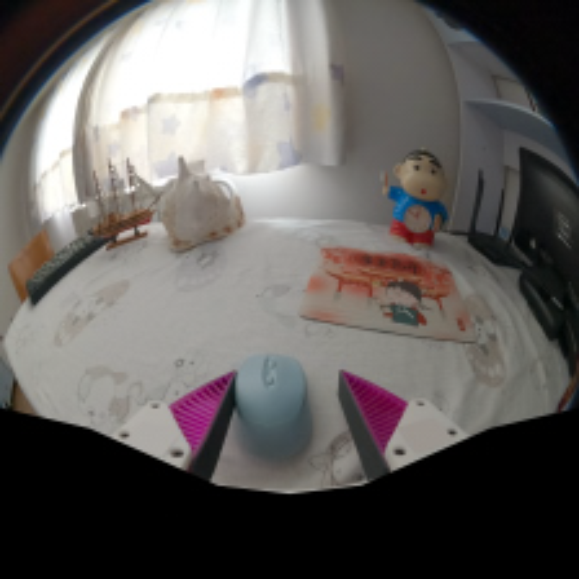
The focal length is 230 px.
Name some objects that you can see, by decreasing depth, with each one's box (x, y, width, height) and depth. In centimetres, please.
- wooden model ship: [90, 158, 68, 90], 40.4 cm
- cartoon boy figurine: [383, 150, 64, 96], 40.2 cm
- white conch shell: [142, 158, 104, 93], 39.2 cm
- red illustrated mouse pad: [300, 248, 176, 93], 31.3 cm
- cartoon boy figurine: [380, 282, 46, 44], 30.3 cm

